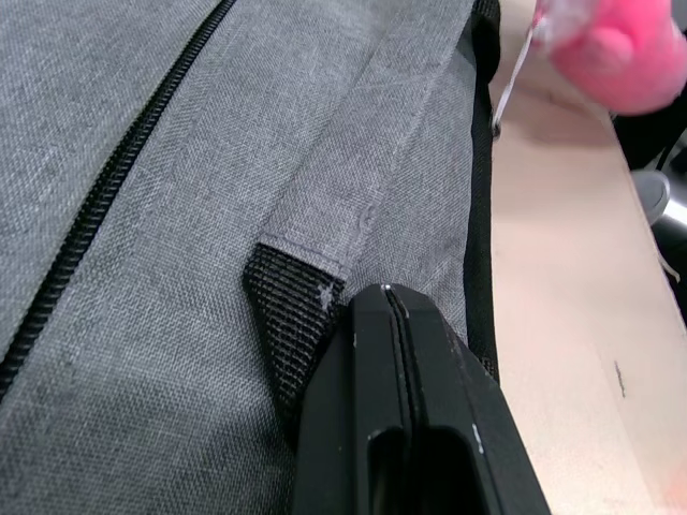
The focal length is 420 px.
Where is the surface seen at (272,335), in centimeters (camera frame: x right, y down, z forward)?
(-1.4, 1.5, 8.0)

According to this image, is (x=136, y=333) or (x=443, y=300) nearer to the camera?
(x=136, y=333)

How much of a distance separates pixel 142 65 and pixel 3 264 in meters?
0.051

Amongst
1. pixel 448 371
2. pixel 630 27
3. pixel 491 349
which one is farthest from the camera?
pixel 630 27

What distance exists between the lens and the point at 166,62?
97 mm

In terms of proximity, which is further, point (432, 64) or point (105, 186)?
point (432, 64)

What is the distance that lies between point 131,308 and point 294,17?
95 mm

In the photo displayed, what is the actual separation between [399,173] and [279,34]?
5.2cm

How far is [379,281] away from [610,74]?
137mm

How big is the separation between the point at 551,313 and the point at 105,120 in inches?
5.31

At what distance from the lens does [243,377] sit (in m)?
0.077

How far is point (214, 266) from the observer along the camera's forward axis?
0.083m

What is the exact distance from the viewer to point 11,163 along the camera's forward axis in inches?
2.94

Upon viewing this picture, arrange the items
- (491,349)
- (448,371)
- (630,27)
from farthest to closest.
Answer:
1. (630,27)
2. (491,349)
3. (448,371)

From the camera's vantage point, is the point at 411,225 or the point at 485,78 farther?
the point at 485,78

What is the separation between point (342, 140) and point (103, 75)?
0.053 m

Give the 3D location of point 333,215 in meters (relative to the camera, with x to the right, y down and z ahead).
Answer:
(-0.003, -0.008, 0.092)

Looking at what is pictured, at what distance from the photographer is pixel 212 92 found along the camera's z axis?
98 millimetres

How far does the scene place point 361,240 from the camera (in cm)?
9.1

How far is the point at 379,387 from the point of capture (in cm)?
6.1

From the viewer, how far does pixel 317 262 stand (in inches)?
3.36

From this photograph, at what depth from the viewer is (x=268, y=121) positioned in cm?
10.1

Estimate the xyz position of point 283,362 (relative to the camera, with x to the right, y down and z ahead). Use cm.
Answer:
(-1.1, 2.0, 7.9)
